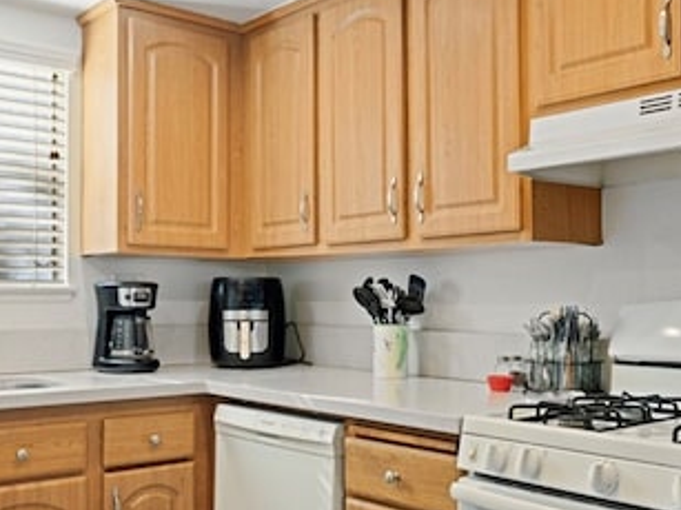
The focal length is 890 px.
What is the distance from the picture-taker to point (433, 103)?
2519 millimetres

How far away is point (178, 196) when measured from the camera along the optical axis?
3.16 metres

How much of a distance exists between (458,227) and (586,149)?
0.54 m

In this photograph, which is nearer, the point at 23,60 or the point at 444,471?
the point at 444,471

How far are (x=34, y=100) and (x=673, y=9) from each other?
2.21 meters

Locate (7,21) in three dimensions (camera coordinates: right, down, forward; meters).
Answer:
(-1.10, -0.78, 3.11)

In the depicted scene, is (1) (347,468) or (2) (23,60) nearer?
(1) (347,468)

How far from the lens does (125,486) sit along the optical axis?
103 inches

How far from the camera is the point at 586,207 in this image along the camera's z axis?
2370 millimetres

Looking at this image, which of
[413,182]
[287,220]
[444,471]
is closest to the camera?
[444,471]

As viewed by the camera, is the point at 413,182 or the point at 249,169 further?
the point at 249,169

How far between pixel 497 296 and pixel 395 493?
2.72ft

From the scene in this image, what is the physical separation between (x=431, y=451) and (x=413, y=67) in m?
1.15

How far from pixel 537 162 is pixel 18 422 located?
154cm

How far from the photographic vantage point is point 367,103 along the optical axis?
108 inches

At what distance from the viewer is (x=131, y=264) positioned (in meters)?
3.34

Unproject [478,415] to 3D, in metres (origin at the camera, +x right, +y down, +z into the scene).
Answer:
(0.30, 0.35, 1.90)

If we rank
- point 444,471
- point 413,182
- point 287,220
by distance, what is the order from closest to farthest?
point 444,471 < point 413,182 < point 287,220

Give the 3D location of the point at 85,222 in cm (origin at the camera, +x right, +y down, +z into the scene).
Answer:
(-88, -11, 321)

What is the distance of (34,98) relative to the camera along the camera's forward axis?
10.6ft

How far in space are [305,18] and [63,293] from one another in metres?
1.26

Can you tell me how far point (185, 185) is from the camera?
317cm

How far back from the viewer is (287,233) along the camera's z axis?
3.08 m
